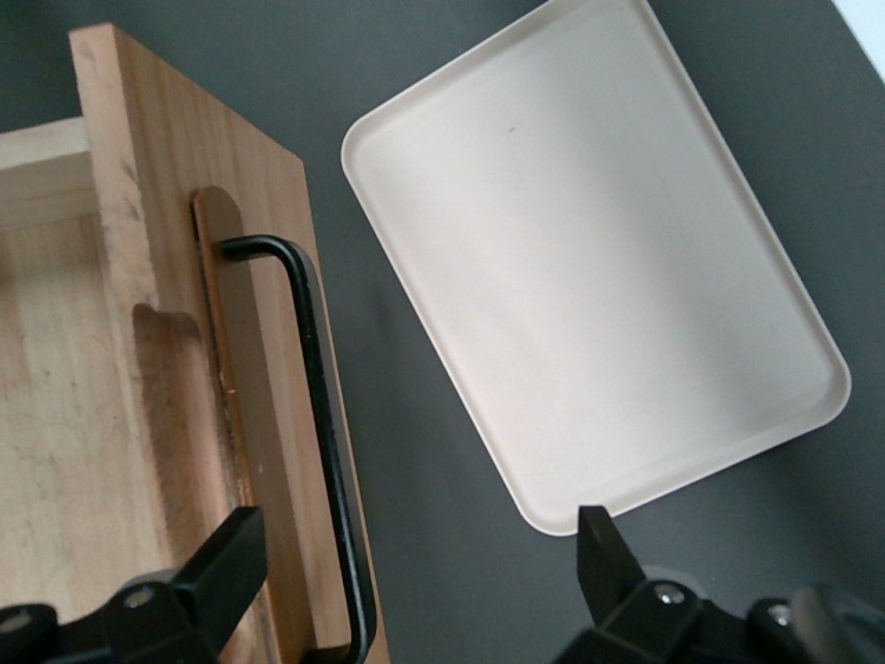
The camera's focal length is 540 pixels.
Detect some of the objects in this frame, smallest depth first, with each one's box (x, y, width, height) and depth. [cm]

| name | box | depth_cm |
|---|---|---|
| wooden drawer | [0, 25, 350, 636] | 15.6 |
| white plastic tray | [343, 0, 507, 535] | 43.0 |

